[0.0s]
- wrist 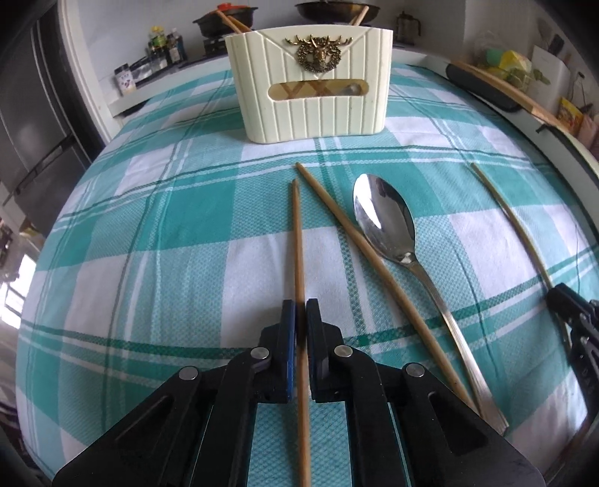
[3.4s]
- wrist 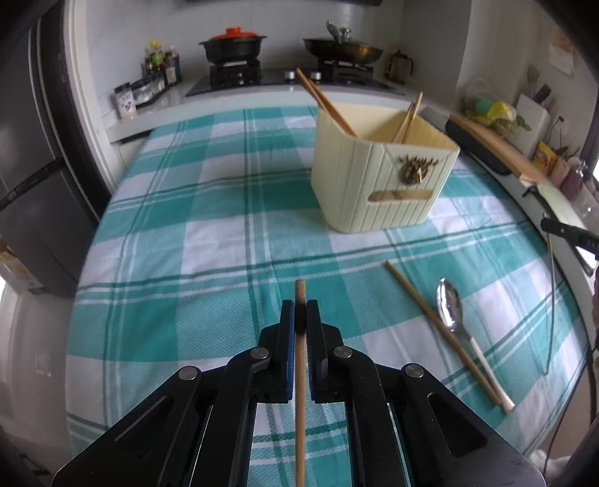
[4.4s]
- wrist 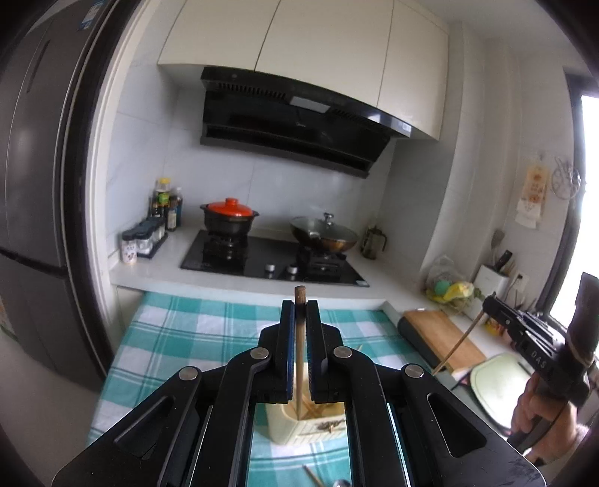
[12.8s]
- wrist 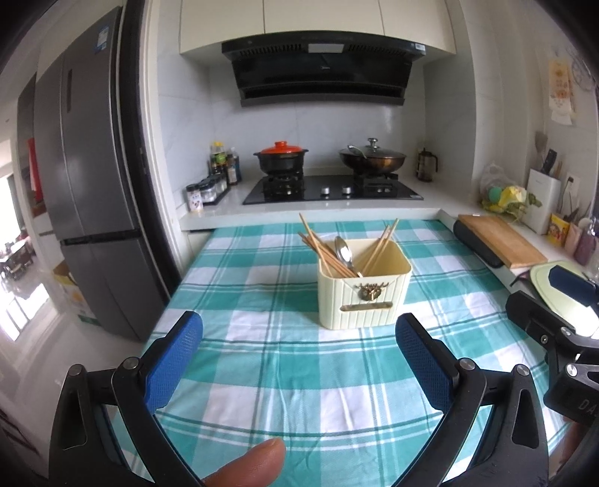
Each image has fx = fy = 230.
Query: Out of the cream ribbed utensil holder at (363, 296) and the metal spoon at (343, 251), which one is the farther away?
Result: the metal spoon
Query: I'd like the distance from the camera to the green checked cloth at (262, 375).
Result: 33.9 centimetres
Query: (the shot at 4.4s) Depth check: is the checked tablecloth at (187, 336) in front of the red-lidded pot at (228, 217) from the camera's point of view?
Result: yep
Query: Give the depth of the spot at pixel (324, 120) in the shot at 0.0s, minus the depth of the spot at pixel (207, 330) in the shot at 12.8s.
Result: -21.3 centimetres
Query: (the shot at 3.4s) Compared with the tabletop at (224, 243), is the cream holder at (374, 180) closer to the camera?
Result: yep
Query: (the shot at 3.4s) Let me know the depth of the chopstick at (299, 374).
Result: 11.3 centimetres
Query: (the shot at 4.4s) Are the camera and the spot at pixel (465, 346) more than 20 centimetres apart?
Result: yep
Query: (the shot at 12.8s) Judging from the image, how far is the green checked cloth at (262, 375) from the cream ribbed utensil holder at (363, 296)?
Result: 21.4 centimetres
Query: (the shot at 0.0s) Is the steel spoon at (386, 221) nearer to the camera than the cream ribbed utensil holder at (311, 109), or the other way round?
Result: the steel spoon
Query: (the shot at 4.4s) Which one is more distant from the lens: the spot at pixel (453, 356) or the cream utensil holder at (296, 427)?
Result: the spot at pixel (453, 356)
